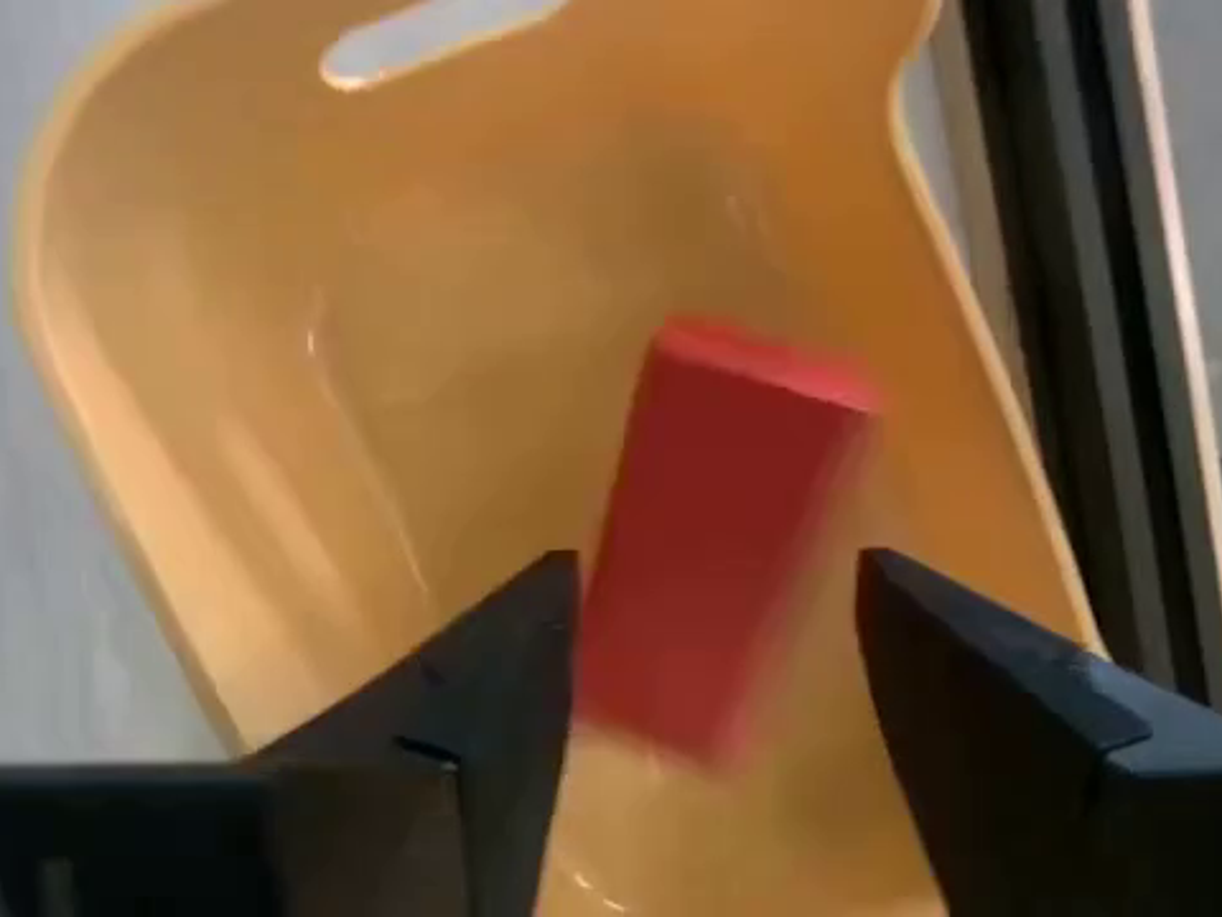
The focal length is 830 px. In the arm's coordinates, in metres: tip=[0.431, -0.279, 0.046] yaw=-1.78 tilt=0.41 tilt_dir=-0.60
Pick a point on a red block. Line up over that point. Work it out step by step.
Red block: at (726, 497)
Going straight down, the gripper lands at: (724, 583)
Gap right in the picture ≈ -0.001 m
Gap up in the picture ≈ 0.012 m
Picture right, in the arm's axes = (cos(yaw), sin(yaw)) = (cos(-1.78), sin(-1.78)) = (-0.208, -0.978)
Picture up, in the arm's axes = (-sin(yaw), cos(yaw)) = (0.978, -0.208)
Move = gap right × picture right + gap up × picture up = -0.001 × (-0.208, -0.978) + 0.012 × (0.978, -0.208) = (0.012, -0.002) m
Target = tip + move = (0.431, -0.279) + (0.012, -0.002) = (0.443, -0.281) m
Distance to move = √(0.012² + (-0.002)²) = 0.012 m
Lined up before the move (within 0.02 m)? 0.012 < 0.02, so yes
